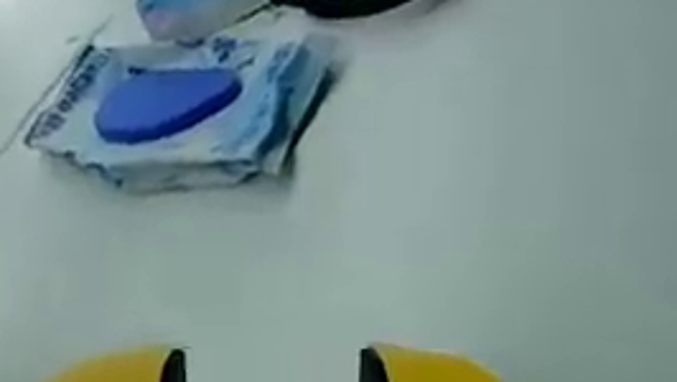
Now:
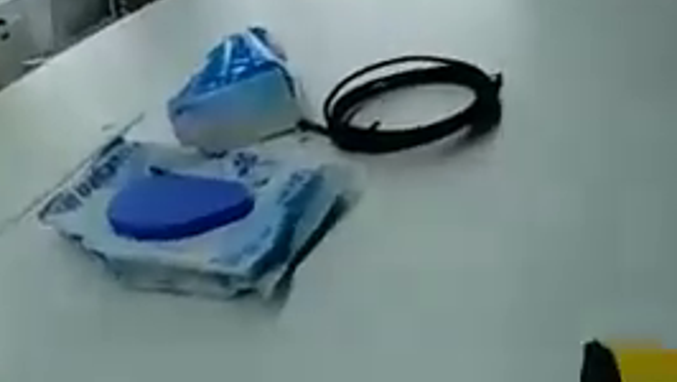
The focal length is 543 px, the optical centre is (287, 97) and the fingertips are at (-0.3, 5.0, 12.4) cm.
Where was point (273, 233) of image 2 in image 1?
[270, 111]
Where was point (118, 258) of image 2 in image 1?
[115, 166]
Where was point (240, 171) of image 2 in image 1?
[220, 57]
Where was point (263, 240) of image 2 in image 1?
[261, 120]
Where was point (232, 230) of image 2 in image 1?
[226, 116]
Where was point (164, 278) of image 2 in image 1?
[166, 177]
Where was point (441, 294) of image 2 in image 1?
[450, 148]
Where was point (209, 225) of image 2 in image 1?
[201, 115]
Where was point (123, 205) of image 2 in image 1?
[109, 112]
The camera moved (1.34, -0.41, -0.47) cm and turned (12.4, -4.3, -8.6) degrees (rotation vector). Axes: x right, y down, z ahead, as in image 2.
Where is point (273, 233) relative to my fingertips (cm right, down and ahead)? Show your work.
Same point in image 1: (270, 111)
Lens distortion: small
Without the rotation = (270, 111) rotated by (-12.4, 4.3, 8.6) degrees = (300, 231)
Disparity in x = 300 - 273 = 27 px
Pixels from centre = 300 - 287 = 13 px
Depth = (focal length * move right - pixels from centre * move ahead) / disparity = (543 * 1.34 - 13 * (-0.47)) / 27 = (727.62 - (-6.11)) / 27 = 733.73 / 27 = 27.2 cm
Right of the camera = (x - centre x) * depth / focal length = (273 - 287) * 27.2 / 543 = -0.7 cm
Down from the camera = (y - centre y) * depth / focal length = (233 - 97) * 27.2 / 543 = 6.8 cm
Offset = (right, down, depth) - fingertips = (-0.7, 6.8, 27.2) - (-0.3, 5.0, 12.4) = (-0.4, 1.8, 14.8) cm
Between the fingers? no
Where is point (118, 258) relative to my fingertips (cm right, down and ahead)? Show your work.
Same point in image 1: (115, 166)
Lens distortion: too large to triangulate
Estimated depth ≈ 29.5 cm
Right of the camera ≈ -9.8 cm
Down from the camera ≈ 9.3 cm
Offset = (right, down, depth) - fingertips = (-9.8, 9.3, 29.5) - (-0.3, 5.0, 12.4) = (-9.5, 4.3, 17.1) cm
Between the fingers? no
